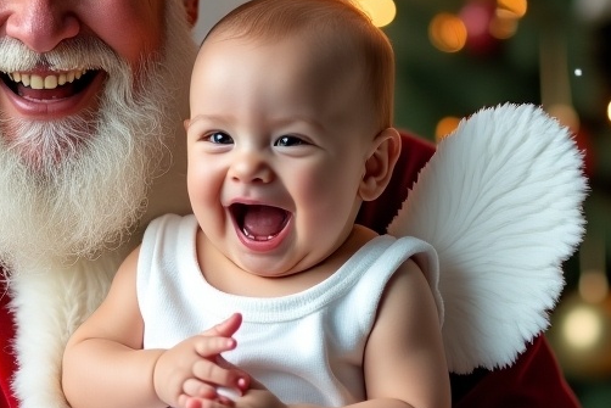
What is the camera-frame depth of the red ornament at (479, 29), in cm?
284.2
